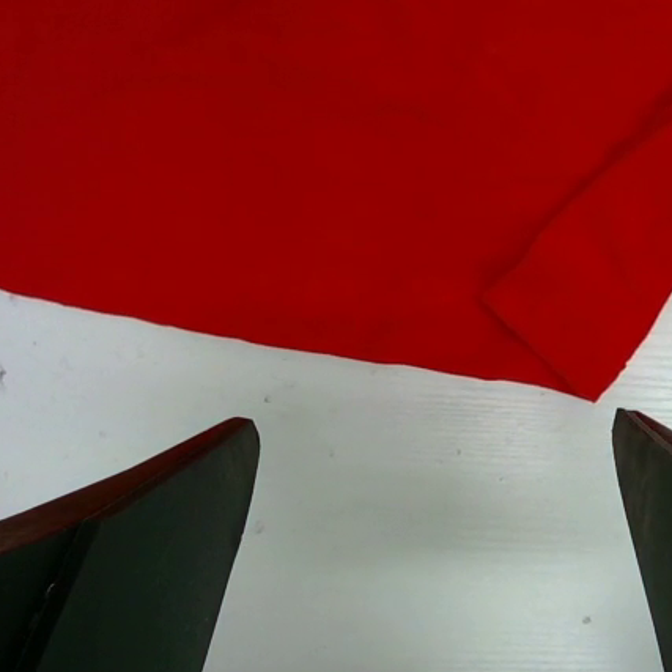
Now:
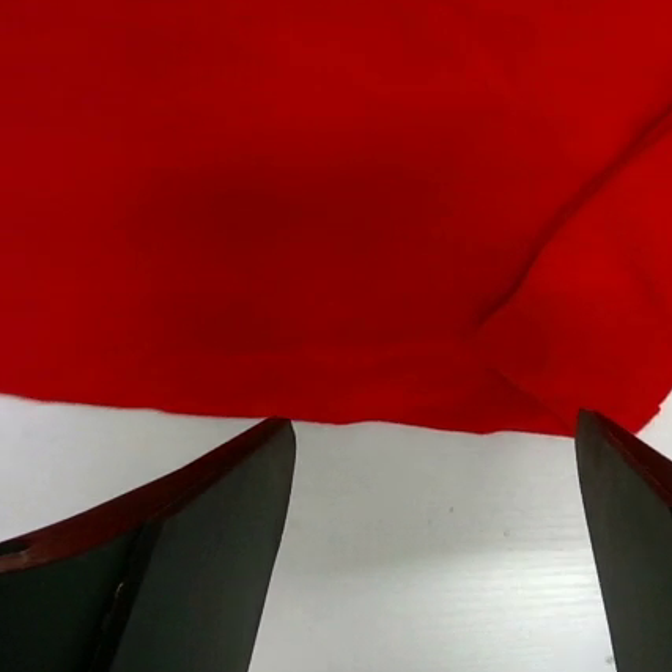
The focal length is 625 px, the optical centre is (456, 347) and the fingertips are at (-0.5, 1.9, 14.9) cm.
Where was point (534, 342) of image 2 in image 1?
[532, 306]
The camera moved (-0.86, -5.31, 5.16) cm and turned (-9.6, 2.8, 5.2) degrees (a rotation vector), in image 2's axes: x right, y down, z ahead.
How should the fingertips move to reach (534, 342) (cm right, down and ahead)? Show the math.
In image 1: (532, 306)
Lens distortion: small
Without the rotation = (532, 306) rotated by (9.6, -2.8, -5.2) degrees = (494, 194)
Shift in y = 194 − 342 = -148 px
Pixels from centre = 194 − 347 = -153 px
Depth = (focal length × move down − pixels from centre × move ahead) / shift = (625 × (-5.31) − (-153) × 5.16) / (-148) = (-3318.75 − (-789.48)) / (-148) = -2529.27 / (-148) = 17.1 cm
Right of the camera = (x − centre x) × depth / focal length = (534 − 456) × 17.1 / 625 = 2.1 cm
Down from the camera = (y − centre y) × depth / focal length = (342 − 347) × 17.1 / 625 = -0.1 cm
Offset = (right, down, depth) − fingertips = (2.1, -0.1, 17.1) − (-0.5, 1.9, 14.9) = (2.6, -2.0, 2.2) cm
Would closing now pinch that exact spot? no
